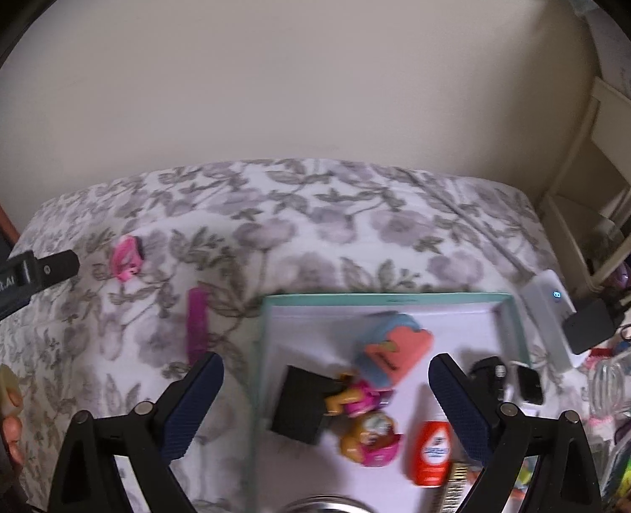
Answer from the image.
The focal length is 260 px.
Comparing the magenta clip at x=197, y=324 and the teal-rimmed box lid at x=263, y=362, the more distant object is the magenta clip.
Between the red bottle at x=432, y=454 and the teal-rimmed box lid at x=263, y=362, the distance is 14.6 centimetres.
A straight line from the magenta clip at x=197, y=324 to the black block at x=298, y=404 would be 12.2 centimetres long.
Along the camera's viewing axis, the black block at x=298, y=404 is 15.5 centimetres out.
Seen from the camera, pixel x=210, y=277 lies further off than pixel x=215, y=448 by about 10.0 centimetres.
